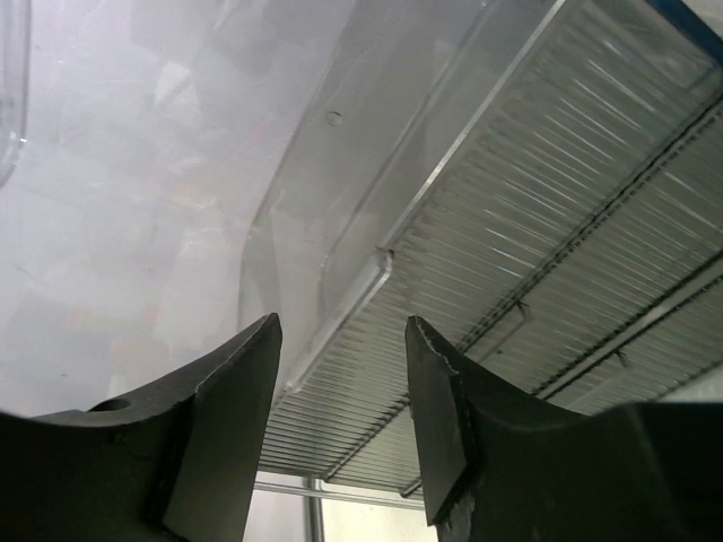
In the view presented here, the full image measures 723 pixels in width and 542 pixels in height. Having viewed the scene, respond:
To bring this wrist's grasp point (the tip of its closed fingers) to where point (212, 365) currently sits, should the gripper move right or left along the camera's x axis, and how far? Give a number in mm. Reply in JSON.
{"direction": "left", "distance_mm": 27}

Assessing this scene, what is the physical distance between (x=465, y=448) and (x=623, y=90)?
0.339 ft

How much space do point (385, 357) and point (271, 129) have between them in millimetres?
315

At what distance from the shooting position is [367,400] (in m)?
0.184

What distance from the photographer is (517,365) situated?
0.576ft

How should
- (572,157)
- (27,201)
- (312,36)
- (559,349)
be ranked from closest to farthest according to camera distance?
(572,157)
(559,349)
(312,36)
(27,201)

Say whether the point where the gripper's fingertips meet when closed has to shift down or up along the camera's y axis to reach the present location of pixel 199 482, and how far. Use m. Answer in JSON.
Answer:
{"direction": "down", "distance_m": 0.019}

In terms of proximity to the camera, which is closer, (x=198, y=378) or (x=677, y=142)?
(x=198, y=378)

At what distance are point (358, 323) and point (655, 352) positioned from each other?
0.393 ft

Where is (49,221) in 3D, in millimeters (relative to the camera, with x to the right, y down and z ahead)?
(-304, -54, 425)

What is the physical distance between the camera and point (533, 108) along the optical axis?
11.6 cm

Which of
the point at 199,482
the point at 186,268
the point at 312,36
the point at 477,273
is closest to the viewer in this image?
the point at 199,482

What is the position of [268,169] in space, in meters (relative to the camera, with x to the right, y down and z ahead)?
(-0.093, -0.107, 0.438)

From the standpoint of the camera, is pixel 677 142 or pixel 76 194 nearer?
pixel 677 142

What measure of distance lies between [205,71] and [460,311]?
0.340m

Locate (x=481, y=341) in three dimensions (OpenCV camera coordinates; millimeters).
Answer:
(45, 24, 166)

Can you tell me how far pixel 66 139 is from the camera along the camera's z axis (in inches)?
15.39

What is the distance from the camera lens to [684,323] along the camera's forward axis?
6.44 inches

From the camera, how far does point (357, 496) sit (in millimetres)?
239

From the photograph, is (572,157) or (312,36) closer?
(572,157)

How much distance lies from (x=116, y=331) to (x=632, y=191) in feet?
1.738

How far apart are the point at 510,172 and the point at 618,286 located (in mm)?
64

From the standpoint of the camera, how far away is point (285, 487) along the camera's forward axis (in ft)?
0.730

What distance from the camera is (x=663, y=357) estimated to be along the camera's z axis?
17.5 centimetres

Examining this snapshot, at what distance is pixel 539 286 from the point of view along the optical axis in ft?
0.499

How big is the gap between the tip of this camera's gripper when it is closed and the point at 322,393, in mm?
43

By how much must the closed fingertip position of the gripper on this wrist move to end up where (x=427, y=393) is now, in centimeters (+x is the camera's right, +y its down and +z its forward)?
(2.2, 1.0, -4.7)
